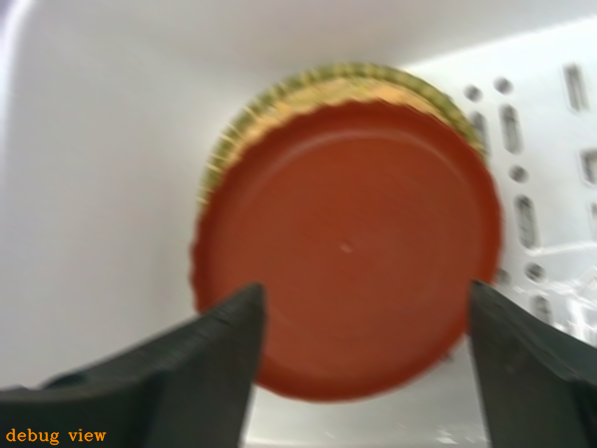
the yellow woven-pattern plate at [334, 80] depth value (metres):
0.315
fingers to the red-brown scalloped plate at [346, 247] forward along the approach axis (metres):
0.095
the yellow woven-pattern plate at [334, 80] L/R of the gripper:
left
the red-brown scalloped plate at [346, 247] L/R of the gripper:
left
